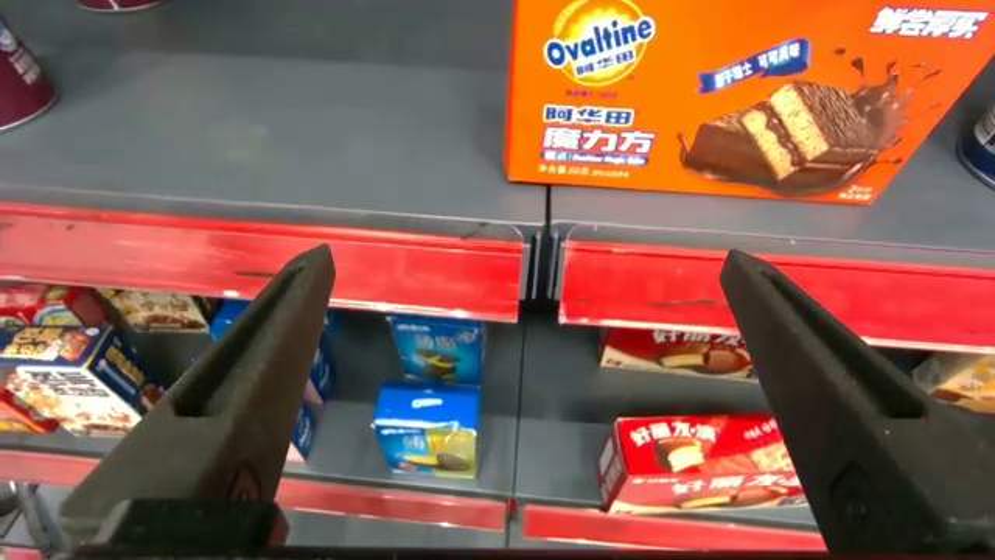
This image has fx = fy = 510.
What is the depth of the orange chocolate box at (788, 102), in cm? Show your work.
True span ≈ 17.6 cm
Endpoints: (507, 102), (955, 102)
Span in pixels = 955 - 507 = 448 px
Distance = focal length * true span / span in pixels = 510 * 17.6 / 448 = 20.0 cm
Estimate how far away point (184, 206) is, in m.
0.245
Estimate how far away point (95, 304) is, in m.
0.608
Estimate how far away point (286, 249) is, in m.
0.238
